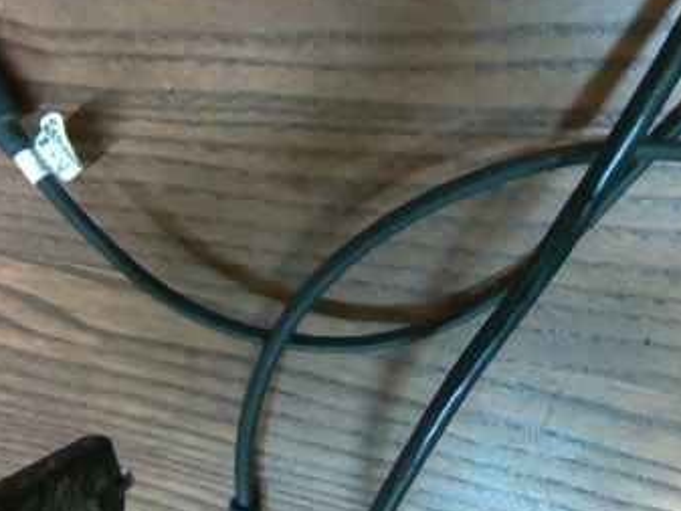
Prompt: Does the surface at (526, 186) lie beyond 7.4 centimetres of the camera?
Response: yes

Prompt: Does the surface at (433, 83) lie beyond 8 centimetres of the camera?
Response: yes

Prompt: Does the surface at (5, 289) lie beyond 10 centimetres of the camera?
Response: yes

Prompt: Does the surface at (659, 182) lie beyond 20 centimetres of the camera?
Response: no

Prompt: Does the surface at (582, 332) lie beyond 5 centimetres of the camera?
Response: yes

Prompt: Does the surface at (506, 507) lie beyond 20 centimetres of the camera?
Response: no

